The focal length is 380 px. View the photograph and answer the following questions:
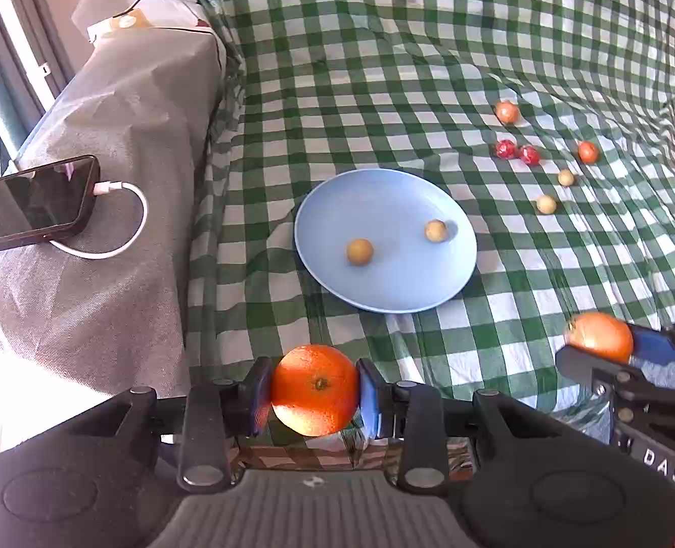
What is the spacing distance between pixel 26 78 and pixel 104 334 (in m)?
0.733

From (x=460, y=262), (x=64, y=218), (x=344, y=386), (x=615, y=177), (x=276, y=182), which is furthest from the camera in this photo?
(x=615, y=177)

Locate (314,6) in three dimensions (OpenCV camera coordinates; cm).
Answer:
(-3.4, -47.4, 54.3)

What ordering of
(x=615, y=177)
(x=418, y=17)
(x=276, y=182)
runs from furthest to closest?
(x=418, y=17)
(x=615, y=177)
(x=276, y=182)

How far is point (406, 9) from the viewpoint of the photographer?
1.840 feet

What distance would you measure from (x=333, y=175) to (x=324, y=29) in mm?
325

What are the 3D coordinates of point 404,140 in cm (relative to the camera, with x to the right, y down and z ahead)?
(10.1, -19.8, 52.9)

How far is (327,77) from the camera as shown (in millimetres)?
592

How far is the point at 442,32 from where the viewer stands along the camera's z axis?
591mm

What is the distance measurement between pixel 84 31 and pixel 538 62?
897 mm

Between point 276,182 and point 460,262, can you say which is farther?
point 276,182

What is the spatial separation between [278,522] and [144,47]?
52.6 cm

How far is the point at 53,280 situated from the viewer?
0.675ft

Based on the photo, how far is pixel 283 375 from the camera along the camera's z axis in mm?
130

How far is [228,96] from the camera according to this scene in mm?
528

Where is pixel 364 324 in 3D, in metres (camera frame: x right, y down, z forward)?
(0.026, 0.048, 0.361)

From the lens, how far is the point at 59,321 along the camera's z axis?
0.195m

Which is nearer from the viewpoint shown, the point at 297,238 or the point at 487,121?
the point at 297,238

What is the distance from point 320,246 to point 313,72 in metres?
0.380

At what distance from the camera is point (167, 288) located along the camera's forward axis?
26.2 cm

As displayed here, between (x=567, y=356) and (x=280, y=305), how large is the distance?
10.50 inches

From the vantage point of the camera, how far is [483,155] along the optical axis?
0.519 m

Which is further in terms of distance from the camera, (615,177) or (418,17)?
(418,17)
